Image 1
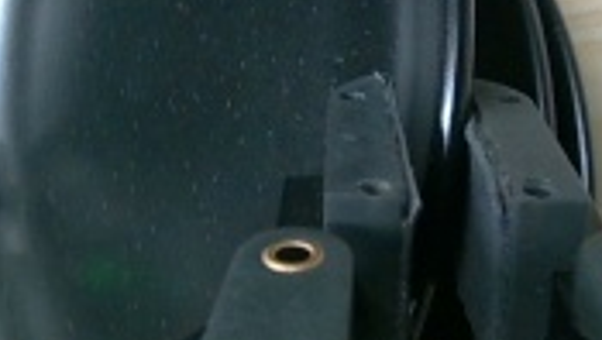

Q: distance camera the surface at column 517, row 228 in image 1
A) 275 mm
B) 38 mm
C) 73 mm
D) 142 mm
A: C) 73 mm
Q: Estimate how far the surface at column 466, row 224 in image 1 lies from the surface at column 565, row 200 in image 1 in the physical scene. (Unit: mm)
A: 17 mm
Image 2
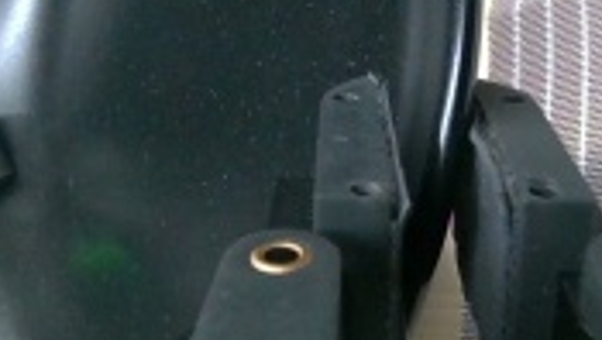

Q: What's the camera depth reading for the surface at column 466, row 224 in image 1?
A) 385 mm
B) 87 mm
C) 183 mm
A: B) 87 mm
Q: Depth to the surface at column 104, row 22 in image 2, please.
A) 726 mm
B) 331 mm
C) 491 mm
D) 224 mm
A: D) 224 mm
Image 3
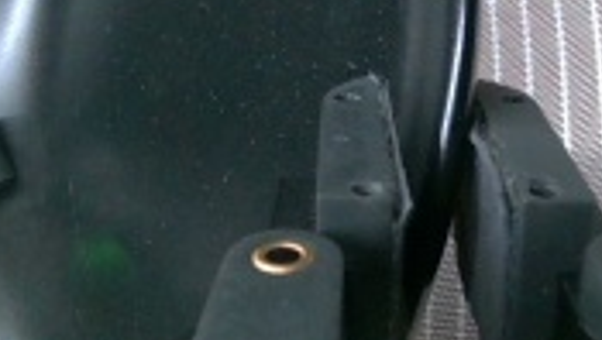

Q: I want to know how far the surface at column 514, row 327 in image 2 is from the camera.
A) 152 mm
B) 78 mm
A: B) 78 mm
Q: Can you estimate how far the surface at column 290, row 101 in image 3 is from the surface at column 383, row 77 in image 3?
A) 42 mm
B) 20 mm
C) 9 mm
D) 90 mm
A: A) 42 mm
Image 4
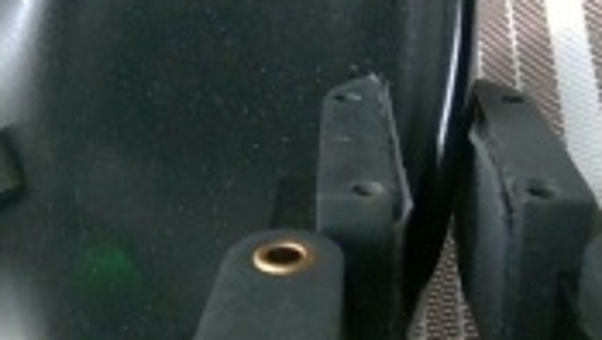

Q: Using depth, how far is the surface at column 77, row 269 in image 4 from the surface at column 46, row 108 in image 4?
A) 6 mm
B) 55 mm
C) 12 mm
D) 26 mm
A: B) 55 mm
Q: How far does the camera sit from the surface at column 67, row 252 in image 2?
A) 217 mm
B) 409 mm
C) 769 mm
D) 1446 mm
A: A) 217 mm
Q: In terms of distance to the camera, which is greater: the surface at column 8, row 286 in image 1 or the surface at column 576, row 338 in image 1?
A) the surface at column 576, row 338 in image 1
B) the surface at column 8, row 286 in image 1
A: B) the surface at column 8, row 286 in image 1
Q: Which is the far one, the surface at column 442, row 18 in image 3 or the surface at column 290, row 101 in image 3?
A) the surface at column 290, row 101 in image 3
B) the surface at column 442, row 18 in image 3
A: A) the surface at column 290, row 101 in image 3
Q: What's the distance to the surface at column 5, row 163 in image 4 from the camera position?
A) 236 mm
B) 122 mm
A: A) 236 mm
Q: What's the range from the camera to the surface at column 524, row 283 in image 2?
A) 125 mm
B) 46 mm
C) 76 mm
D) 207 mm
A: C) 76 mm
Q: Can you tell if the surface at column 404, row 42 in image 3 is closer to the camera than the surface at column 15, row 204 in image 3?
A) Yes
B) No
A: A) Yes
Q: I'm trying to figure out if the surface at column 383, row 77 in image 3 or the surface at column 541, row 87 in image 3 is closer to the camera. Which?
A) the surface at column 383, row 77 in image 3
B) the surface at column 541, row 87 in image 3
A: A) the surface at column 383, row 77 in image 3
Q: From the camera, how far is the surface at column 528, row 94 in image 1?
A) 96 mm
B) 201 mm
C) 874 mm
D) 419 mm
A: A) 96 mm
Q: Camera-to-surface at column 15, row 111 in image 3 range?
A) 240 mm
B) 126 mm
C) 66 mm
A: A) 240 mm
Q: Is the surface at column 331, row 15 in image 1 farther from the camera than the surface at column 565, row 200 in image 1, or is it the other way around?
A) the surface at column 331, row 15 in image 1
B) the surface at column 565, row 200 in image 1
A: A) the surface at column 331, row 15 in image 1
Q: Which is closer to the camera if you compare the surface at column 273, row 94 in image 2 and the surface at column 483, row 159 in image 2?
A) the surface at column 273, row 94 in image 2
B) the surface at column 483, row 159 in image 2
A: B) the surface at column 483, row 159 in image 2
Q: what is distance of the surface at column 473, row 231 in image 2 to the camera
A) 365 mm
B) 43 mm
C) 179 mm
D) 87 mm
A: D) 87 mm
